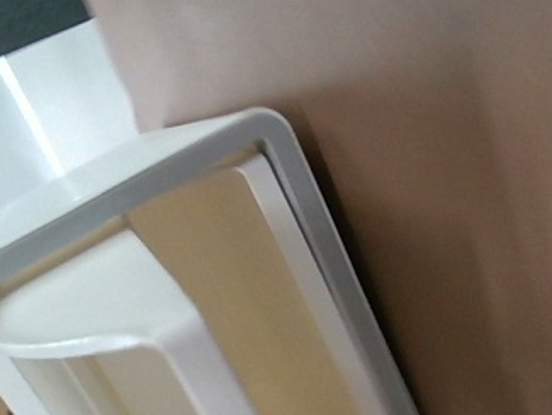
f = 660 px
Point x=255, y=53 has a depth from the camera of 312 mm.
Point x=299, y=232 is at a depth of 300 mm.
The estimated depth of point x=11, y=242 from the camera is 256 mm.
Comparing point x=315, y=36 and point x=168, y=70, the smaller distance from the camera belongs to point x=315, y=36.
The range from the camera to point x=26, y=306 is 248 mm.
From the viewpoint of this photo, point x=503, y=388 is 233 mm away.
